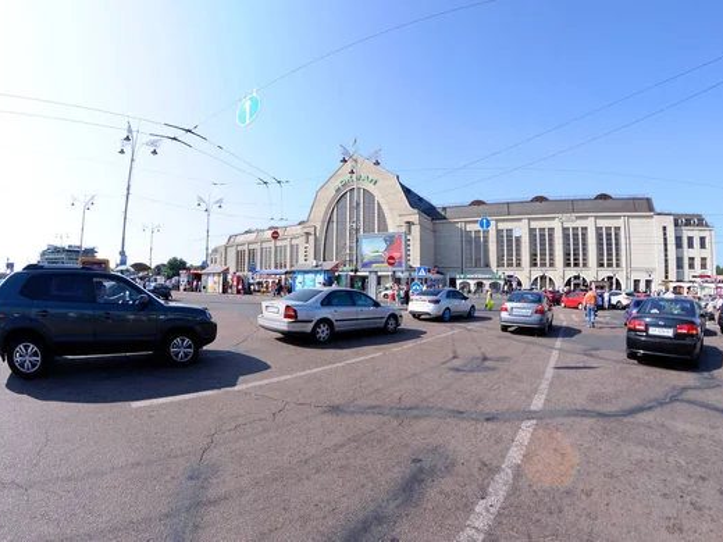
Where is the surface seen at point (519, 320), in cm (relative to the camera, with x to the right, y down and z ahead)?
(536, 168, 1270)

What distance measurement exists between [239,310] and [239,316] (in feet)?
12.2

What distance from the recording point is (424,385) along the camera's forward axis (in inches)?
249

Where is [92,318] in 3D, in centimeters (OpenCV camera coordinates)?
(-474, 84, 656)

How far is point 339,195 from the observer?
62.8m

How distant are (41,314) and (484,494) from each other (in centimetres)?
720

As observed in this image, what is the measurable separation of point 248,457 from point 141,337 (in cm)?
448

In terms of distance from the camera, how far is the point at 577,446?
4.09 metres

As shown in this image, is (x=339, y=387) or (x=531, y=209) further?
(x=531, y=209)

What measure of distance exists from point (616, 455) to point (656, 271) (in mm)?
66230

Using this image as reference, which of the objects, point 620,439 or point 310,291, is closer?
point 620,439

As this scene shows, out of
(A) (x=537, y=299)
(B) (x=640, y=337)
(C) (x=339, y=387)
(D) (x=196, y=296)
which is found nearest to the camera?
(C) (x=339, y=387)

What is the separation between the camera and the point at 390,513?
9.27 feet

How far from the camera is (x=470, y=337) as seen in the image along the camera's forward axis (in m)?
12.0

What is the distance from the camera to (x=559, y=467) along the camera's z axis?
3625 mm

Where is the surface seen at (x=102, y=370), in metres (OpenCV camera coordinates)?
(-4.79, 1.84, 6.88)

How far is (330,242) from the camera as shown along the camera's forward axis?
6410 centimetres

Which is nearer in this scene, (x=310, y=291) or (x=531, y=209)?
(x=310, y=291)

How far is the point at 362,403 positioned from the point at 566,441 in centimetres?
257

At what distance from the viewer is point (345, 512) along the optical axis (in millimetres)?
2826

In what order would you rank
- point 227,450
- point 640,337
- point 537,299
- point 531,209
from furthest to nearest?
point 531,209
point 537,299
point 640,337
point 227,450

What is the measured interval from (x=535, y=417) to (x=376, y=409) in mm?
2111

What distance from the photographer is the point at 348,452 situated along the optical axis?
383 centimetres
